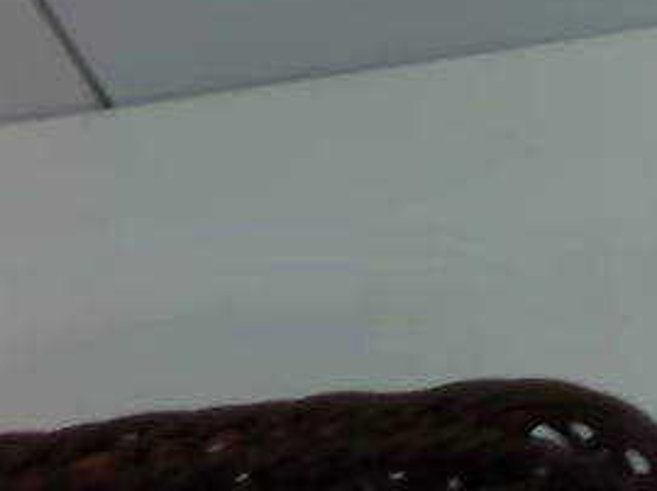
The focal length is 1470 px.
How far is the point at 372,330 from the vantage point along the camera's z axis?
0.413 meters

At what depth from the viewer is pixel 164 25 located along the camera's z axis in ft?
1.503

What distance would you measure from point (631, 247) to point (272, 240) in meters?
0.108

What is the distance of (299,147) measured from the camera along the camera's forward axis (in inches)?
18.37

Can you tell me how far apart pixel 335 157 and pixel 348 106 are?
0.021 m

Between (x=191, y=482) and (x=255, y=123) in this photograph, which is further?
(x=255, y=123)

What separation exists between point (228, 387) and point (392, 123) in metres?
0.101

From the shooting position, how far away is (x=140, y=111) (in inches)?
19.58

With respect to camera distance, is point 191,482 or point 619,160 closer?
point 191,482

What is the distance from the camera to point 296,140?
1.537ft

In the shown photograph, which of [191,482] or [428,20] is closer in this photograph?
[191,482]

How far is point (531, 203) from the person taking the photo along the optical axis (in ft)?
1.397

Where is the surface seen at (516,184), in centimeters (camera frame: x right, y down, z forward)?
(5.5, -1.8, 43.2)

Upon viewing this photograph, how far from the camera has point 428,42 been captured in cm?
46.0

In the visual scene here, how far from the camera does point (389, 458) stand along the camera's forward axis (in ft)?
1.039

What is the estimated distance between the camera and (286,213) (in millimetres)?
450

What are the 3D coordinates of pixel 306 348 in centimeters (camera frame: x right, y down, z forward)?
(-0.6, 2.9, 41.6)

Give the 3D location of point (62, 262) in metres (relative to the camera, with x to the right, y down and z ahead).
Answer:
(-0.082, 0.005, 0.465)

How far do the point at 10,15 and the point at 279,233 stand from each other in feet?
0.347

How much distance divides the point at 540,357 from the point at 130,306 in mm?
127

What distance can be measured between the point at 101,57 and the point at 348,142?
0.273 feet
